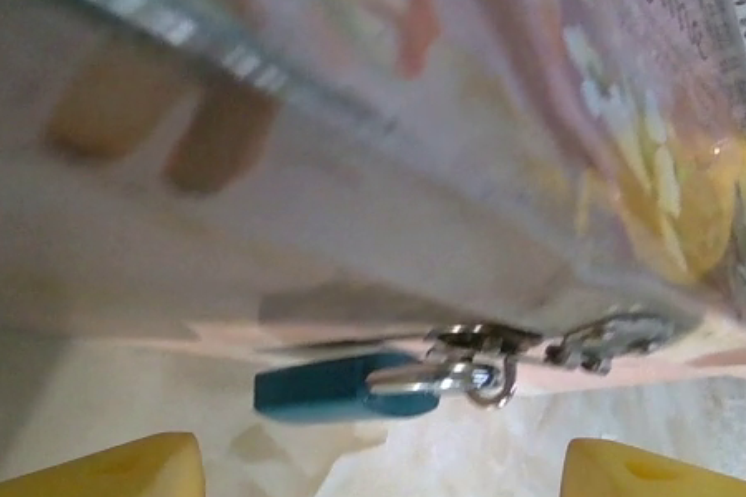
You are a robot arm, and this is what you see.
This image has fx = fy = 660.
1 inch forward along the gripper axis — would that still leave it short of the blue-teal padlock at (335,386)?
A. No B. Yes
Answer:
A
